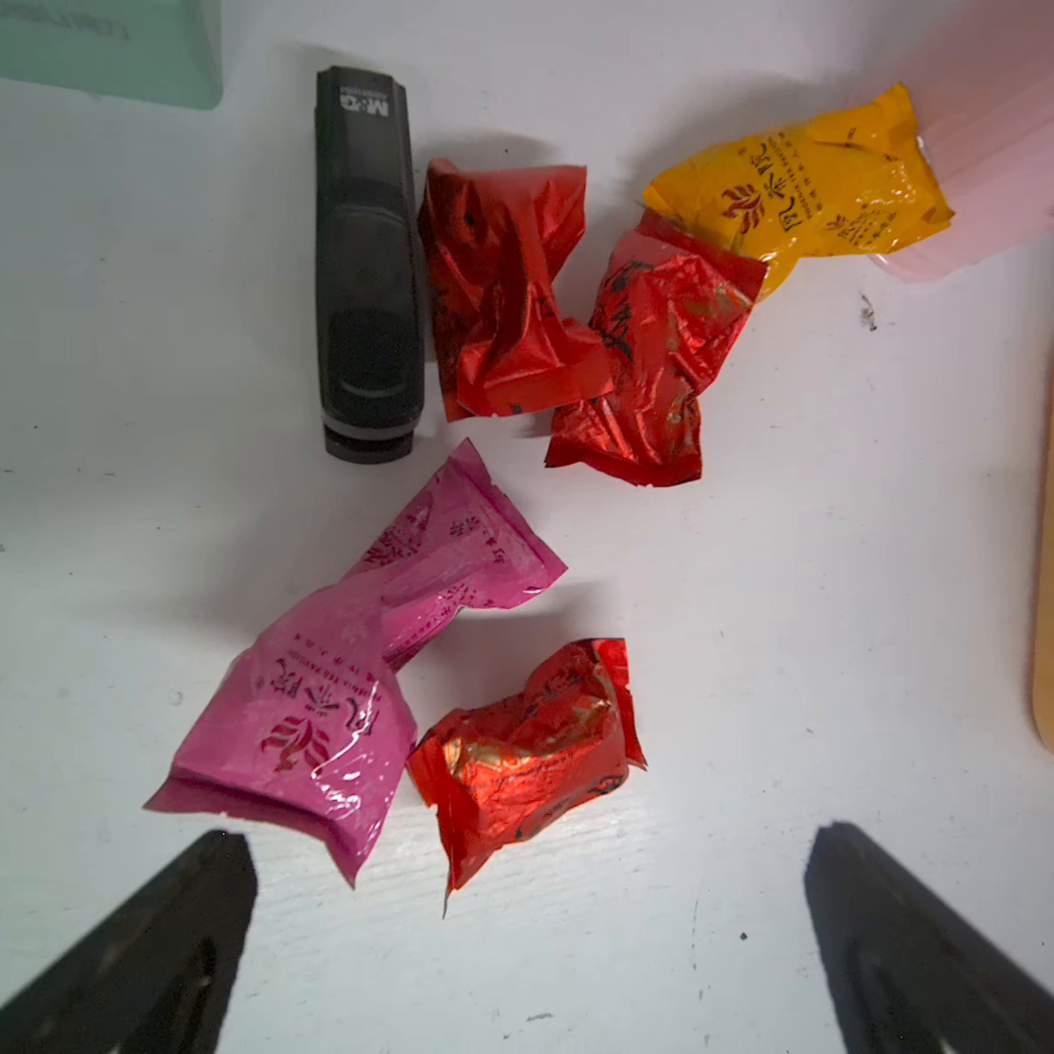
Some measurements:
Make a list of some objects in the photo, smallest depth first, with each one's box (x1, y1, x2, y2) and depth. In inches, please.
pink candy packet: [145, 441, 566, 882], 5.6 in
red candy packet: [408, 639, 646, 895], 6.6 in
red candy packet: [419, 160, 611, 421], 7.1 in
red candy packet: [545, 212, 767, 486], 7.7 in
yellow candy packet: [643, 84, 954, 297], 8.2 in

